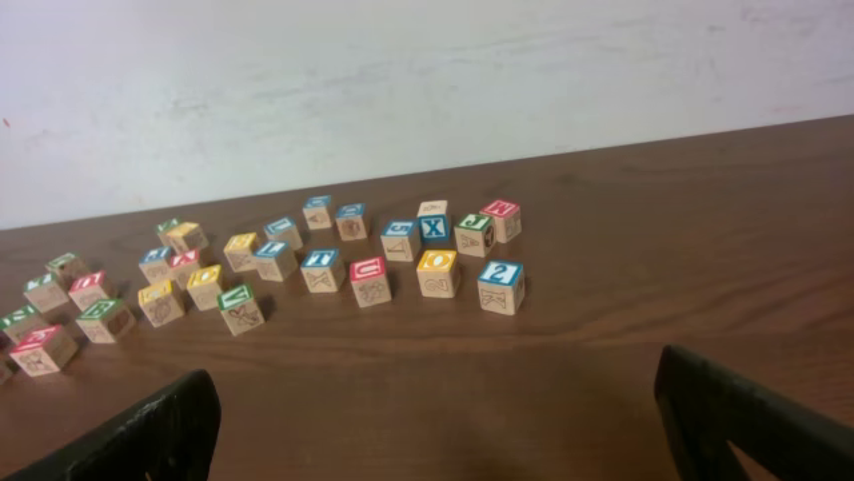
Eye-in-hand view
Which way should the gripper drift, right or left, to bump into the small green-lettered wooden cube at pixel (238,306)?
Left

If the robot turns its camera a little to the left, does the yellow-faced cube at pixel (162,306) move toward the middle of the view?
Yes

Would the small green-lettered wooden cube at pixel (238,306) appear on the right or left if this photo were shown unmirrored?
Left

